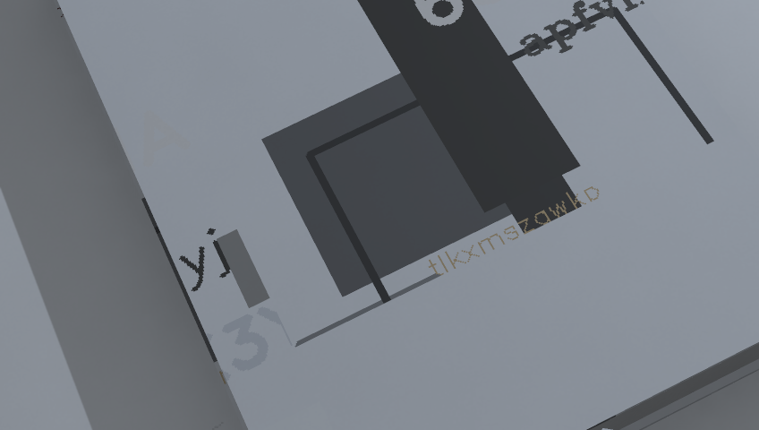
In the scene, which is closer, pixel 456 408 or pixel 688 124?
pixel 456 408

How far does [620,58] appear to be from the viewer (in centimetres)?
33.7

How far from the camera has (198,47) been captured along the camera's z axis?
35.7 cm

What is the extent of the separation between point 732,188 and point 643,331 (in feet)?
0.134

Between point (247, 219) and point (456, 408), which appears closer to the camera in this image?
point (456, 408)

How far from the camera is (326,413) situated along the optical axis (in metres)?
0.304

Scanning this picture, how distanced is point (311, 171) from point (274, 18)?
48 mm

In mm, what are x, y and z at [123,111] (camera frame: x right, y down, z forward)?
(-64, -26, 351)

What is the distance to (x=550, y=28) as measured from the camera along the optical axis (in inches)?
13.55

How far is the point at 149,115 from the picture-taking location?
13.75 inches

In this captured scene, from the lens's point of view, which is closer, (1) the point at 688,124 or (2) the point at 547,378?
(2) the point at 547,378

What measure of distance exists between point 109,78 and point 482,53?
0.313ft

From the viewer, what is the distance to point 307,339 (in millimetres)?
313

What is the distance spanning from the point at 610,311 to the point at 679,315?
1.5 centimetres

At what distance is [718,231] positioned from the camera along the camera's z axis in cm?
31.1

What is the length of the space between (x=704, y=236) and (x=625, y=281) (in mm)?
21

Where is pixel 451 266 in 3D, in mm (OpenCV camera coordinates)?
(16, 12, 317)

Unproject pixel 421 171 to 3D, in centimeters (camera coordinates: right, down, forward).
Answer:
(1.0, -1.0, 33.0)

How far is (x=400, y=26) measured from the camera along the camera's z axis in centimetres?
35.1

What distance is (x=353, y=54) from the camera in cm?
34.9

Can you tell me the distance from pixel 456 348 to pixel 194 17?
11.7 cm
